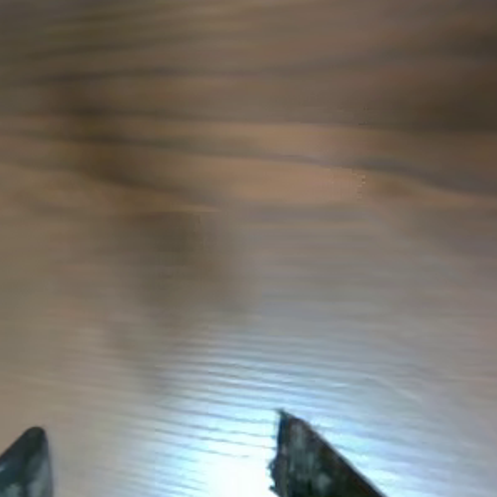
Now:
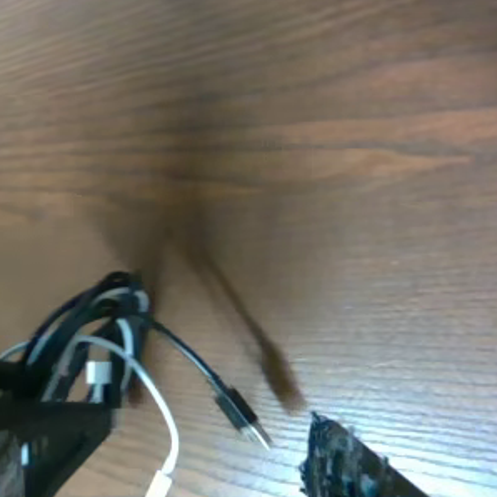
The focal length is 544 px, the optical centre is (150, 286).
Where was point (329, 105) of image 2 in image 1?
[311, 100]
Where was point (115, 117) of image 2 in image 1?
[16, 87]
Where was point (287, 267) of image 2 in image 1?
[244, 314]
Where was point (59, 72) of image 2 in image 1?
out of view
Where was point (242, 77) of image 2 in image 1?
[192, 49]
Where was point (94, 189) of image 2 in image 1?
out of view
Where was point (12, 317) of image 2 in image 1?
out of view
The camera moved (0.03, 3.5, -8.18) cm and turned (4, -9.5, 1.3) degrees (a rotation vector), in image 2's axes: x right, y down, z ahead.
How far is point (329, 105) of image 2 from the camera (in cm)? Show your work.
Same point in image 1: (311, 100)
Lens distortion: small
Corrected for the turn = (311, 100) rotated by (-4, 9.5, -1.3) degrees = (406, 126)
Parallax in x = 406 - 329 = 77 px
Pixels from centre = 406 - 150 = 256 px
Depth = (focal length * move right - pixels from centre * move ahead) / parallax = (544 * 0.03 - 256 * (-8.18)) / 77 = (16.32 - (-2094.08)) / 77 = 2110.4 / 77 = 27.4 cm
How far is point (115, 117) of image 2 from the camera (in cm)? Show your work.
Same point in image 1: (16, 87)
Lens distortion: small
Corrected for the turn = (16, 87) rotated by (-4, 9.5, -1.3) degrees = (107, 136)
Parallax in y = 136 - 117 = 19 px
Pixels from centre = 136 - 286 = -150 px
Depth = (focal length * move down - pixels from centre * move ahead) / parallax = (544 * 3.5 - (-150) * (-8.18)) / 19 = (1904 - 1227) / 19 = 677 / 19 = 35.6 cm
